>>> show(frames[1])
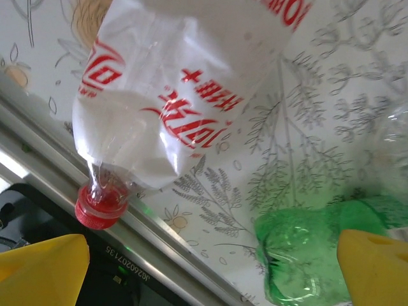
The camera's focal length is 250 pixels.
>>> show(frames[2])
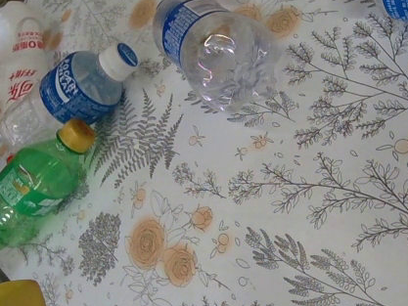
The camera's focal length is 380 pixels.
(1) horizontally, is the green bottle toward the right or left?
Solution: Left.
